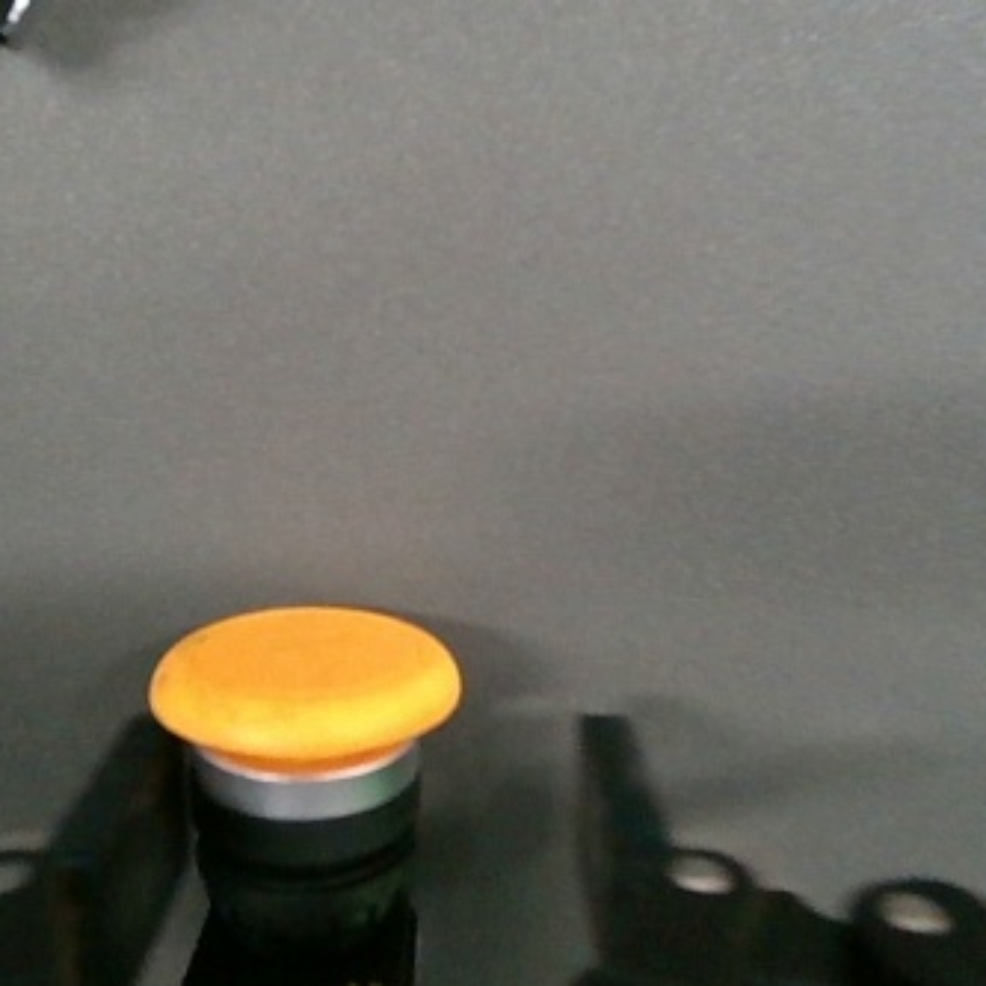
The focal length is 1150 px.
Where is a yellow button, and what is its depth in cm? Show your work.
Position in the image: (294, 688)
Edges: (152, 689), (460, 689)
Apparent span = 460 - 152 = 308 px
True span: about 3.8 cm
Distance from the camera = focal length * true span / apparent span = 1150 * 3.8 / 308 = 14.2 cm
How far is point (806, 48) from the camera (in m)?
0.154
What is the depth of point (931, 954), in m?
0.099
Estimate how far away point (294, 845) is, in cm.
13.4
